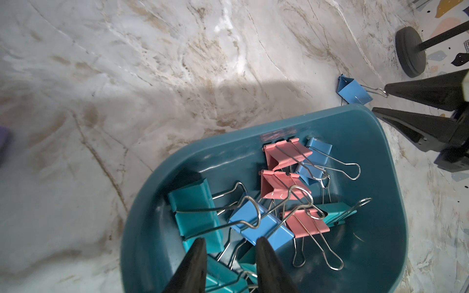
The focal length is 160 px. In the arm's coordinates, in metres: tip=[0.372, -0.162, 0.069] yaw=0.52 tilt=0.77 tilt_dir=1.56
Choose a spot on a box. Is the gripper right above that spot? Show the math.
Box: at (342, 131)
Spot straight below the gripper: (214, 230)
Error right in the image ≈ 0.145 m
Error up in the image ≈ 0.085 m
Image right, in the arm's axes = (cos(yaw), sin(yaw)) = (cos(0.52), sin(0.52)) = (0.868, 0.497)
Image up, in the arm's axes = (-sin(yaw), cos(yaw)) = (-0.497, 0.868)
Move = error right × image right + error up × image up = 0.145 × (0.868, 0.497) + 0.085 × (-0.497, 0.868) = (0.084, 0.146) m
Target = tip + move = (0.372, -0.162) + (0.084, 0.146) = (0.456, -0.016) m
Length of the move = √(0.084² + 0.146²) = 0.168 m
Lined up (within 0.02 m)? 0.168 ≥ 0.02, so no
